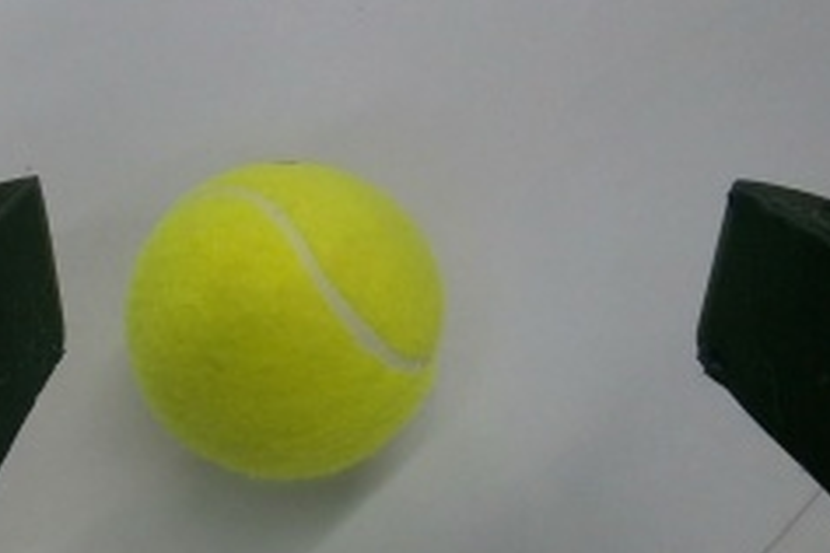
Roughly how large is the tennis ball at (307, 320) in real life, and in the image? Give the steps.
Actual size ≈ 6.1 cm
Edges: (127, 320), (443, 320)
Size in pixels = 443 - 127 = 316 px
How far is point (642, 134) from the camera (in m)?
0.23
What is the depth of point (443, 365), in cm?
19.4
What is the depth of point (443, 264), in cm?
20.4
